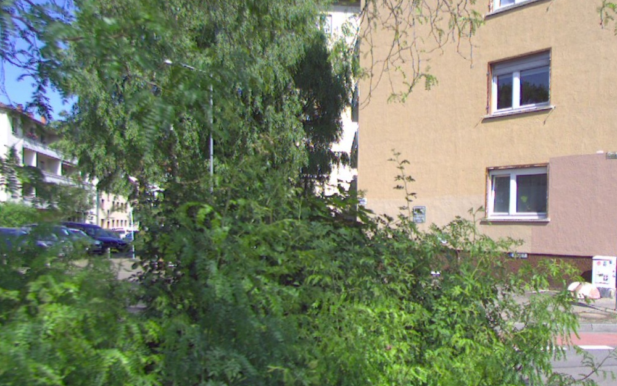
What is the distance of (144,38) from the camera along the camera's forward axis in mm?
1819

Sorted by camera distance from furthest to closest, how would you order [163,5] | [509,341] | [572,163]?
[572,163], [509,341], [163,5]

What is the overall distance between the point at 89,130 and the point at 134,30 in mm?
26492

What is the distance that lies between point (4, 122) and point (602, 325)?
6003 cm

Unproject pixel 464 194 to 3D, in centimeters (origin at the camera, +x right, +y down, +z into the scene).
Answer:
(447, 5, 1737)

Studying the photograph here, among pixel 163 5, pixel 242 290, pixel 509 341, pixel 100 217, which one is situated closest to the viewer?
pixel 163 5

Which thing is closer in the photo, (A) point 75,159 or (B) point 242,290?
(B) point 242,290

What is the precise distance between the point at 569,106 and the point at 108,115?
18.2 m

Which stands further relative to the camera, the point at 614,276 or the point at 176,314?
the point at 614,276

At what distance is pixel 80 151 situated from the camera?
26.9 metres

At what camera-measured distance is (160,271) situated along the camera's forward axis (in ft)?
13.2

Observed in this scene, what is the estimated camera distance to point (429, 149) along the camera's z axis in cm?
1850

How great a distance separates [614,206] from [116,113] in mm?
19541

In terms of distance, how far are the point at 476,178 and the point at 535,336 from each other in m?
8.17

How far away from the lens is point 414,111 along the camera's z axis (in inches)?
752

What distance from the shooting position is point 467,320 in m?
10.7

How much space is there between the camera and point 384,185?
20.0 metres

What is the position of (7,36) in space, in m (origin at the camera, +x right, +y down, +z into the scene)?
(-0.82, -0.41, 1.76)

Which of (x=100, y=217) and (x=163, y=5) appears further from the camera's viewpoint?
(x=100, y=217)

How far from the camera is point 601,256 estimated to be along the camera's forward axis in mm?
13750

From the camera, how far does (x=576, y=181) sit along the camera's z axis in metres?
14.7

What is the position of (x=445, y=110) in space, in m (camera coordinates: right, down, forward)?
(4.07, -2.31, 18.10)

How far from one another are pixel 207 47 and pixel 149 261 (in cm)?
200
